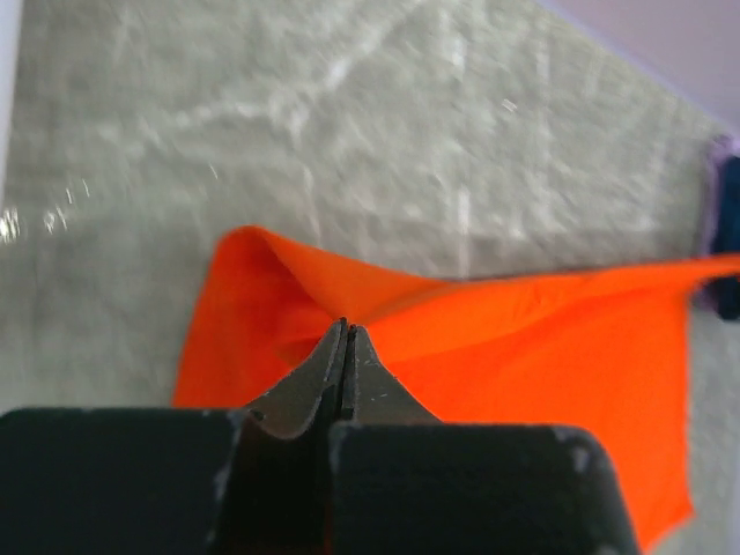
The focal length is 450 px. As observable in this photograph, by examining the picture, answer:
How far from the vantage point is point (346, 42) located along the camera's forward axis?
0.282m

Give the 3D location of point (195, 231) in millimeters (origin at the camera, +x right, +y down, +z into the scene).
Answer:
(-92, -26, 240)

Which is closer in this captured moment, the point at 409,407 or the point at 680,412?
the point at 409,407

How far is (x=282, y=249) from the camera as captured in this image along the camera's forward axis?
0.810ft

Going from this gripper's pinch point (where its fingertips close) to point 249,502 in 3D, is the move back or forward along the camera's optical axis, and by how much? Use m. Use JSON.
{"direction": "back", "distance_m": 0.109}

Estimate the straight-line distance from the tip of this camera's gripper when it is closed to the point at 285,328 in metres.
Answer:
0.119

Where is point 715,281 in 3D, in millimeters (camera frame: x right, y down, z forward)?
(434, 1, 559)

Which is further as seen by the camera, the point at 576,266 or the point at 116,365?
the point at 576,266

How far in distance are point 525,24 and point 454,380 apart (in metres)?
0.297

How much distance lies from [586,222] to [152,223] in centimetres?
38.5

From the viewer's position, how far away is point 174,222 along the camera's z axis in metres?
0.233

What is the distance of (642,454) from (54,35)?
2.104ft

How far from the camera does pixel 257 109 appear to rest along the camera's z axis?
25.3 cm

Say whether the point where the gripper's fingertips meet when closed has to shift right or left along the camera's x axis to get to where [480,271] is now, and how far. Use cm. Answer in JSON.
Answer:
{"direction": "right", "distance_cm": 9.5}

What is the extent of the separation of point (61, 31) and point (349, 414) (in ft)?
0.749

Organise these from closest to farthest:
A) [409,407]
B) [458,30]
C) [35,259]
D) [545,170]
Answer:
[409,407] < [35,259] < [458,30] < [545,170]

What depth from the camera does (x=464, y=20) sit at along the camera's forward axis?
335 millimetres

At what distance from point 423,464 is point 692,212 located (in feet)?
2.219

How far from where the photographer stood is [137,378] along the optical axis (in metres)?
0.228

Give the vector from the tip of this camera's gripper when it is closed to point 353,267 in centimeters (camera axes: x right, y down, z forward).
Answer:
(-0.3, -2.5, 12.1)

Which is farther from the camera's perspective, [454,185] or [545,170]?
[545,170]

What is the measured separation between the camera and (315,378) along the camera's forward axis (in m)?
0.096

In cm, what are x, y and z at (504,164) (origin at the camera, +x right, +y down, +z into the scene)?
(11.1, -9.4, 36.8)

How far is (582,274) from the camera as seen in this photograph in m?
0.421

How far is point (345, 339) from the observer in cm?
12.8

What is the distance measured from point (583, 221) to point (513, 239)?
104mm

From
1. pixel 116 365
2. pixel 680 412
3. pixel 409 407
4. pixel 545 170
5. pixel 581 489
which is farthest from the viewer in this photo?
pixel 680 412
